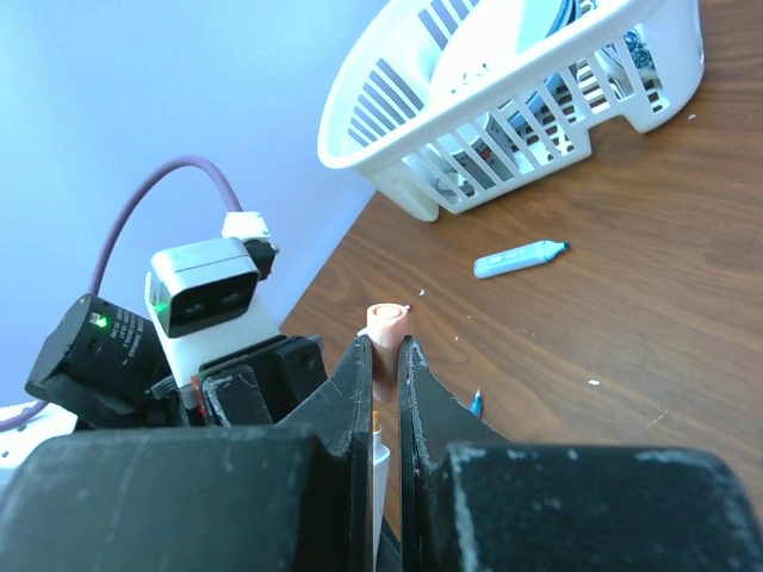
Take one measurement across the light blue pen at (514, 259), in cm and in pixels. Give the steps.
Actual span ≈ 10.1 cm
Edge pixels: (473, 271), (569, 244)
Span in the image = √((569 − 473)² + (271 − 244)²) = 100 px
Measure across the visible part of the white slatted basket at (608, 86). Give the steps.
Actual span ≈ 38.6 cm
Edge pixels: (324, 110), (678, 110)
Span in the image = 678 − 324 = 354 px
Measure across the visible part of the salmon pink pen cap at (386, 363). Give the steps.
Actual span ≈ 3.0 cm
Edge pixels: (386, 304), (386, 402)
Span in the image = 402 − 304 = 98 px
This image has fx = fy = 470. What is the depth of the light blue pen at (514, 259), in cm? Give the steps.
Distance from the camera = focal length × actual span ÷ span in the image = 470 × 10.1 ÷ 100 = 47.5 cm
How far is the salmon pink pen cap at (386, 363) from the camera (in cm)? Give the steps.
Distance from the camera = focal length × actual span ÷ span in the image = 470 × 3.0 ÷ 98 = 14.4 cm
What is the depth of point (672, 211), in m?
0.41
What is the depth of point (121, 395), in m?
0.26
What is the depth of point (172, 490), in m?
0.03
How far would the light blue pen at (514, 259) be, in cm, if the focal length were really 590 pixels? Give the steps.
Distance from the camera = focal length × actual span ÷ span in the image = 590 × 10.1 ÷ 100 = 59.6 cm
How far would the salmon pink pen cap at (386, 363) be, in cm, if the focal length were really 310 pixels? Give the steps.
Distance from the camera = focal length × actual span ÷ span in the image = 310 × 3.0 ÷ 98 = 9.5 cm
